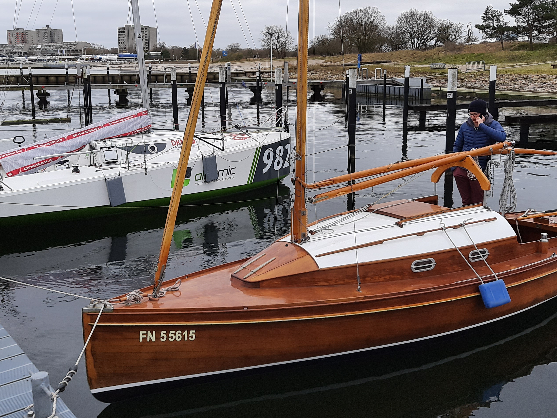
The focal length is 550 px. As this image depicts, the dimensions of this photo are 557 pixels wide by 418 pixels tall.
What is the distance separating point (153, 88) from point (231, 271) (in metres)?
61.4

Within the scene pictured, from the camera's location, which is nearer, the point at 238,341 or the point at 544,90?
the point at 238,341

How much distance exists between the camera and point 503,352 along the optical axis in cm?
749

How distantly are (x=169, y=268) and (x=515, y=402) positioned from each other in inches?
253

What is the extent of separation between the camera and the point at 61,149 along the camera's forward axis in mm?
13697

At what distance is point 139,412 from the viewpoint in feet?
20.0

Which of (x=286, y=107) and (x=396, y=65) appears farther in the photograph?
(x=396, y=65)

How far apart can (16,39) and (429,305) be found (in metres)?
31.9

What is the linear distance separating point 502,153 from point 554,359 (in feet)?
9.32

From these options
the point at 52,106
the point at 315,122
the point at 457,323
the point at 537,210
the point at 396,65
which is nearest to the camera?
the point at 457,323

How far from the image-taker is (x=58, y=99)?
5135 centimetres

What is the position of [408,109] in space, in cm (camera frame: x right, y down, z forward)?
(602, -464, 2511)

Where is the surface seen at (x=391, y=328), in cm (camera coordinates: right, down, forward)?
(135, 141, 660)

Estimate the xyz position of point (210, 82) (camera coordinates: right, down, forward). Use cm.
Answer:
(-663, -1231, 5269)

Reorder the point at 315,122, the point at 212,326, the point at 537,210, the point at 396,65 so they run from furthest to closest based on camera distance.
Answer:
1. the point at 396,65
2. the point at 315,122
3. the point at 537,210
4. the point at 212,326

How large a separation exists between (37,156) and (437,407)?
11.0m

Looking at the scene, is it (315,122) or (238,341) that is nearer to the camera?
(238,341)

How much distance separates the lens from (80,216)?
43.2ft

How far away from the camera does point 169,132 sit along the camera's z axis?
51.8 ft

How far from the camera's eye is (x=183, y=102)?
1915 inches

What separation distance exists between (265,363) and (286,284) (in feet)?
2.93

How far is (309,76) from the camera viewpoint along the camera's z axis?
7252cm

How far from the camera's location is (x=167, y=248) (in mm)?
5853
